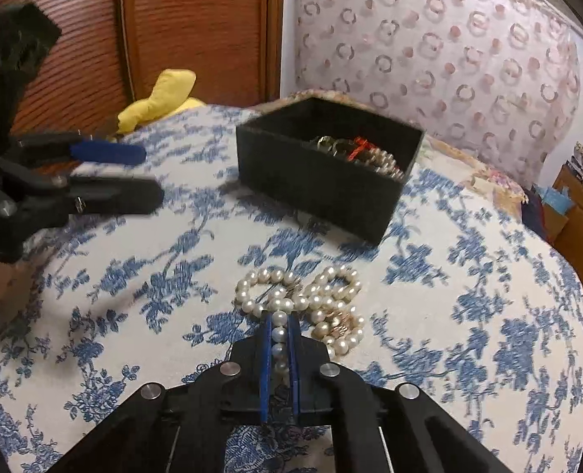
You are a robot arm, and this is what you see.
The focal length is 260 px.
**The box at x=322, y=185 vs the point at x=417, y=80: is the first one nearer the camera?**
yes

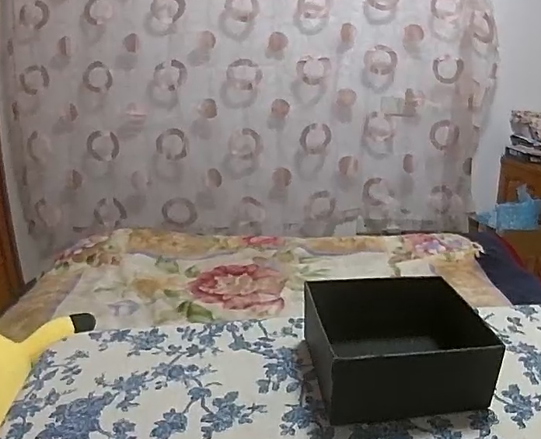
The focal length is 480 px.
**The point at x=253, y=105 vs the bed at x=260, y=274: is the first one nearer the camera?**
no

